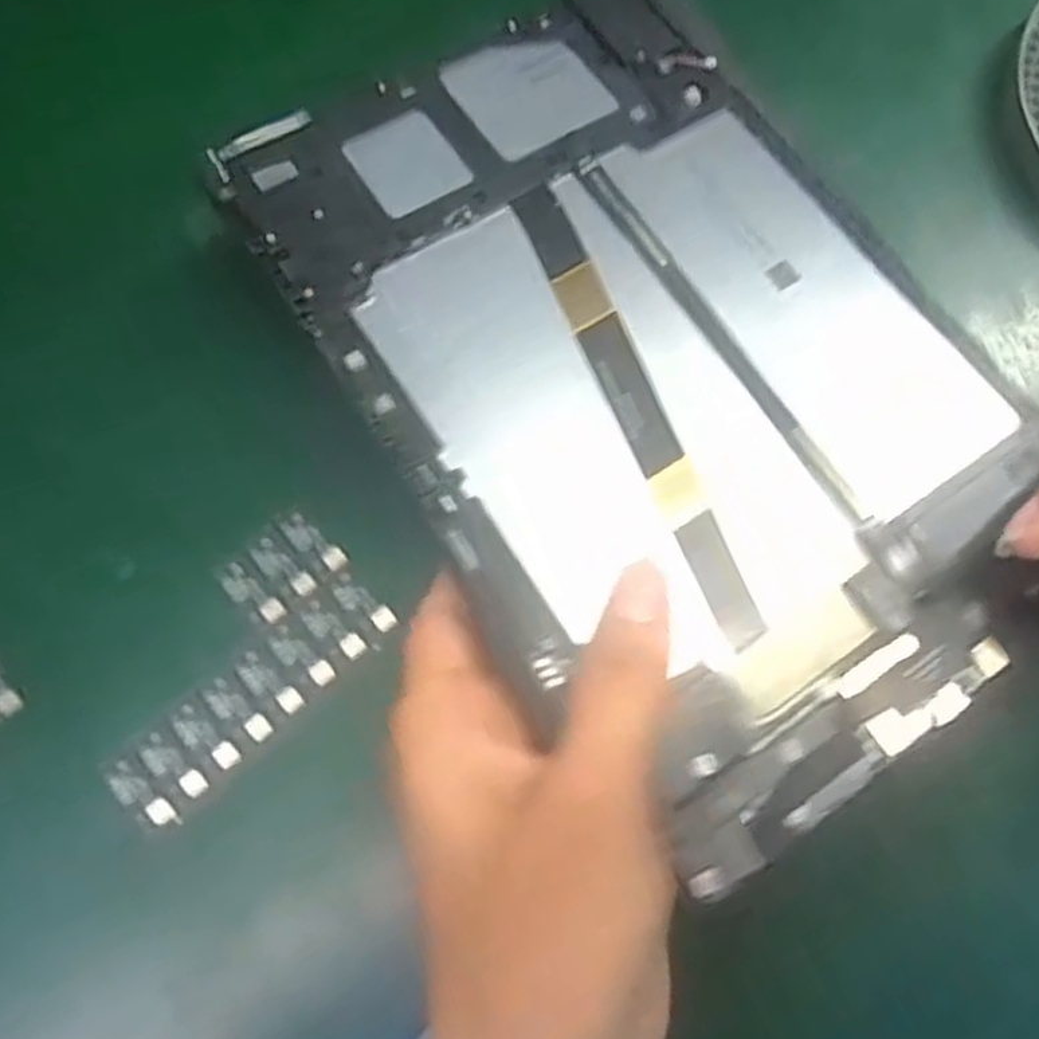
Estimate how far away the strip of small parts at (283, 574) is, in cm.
31.4
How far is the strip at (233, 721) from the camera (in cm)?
30.5
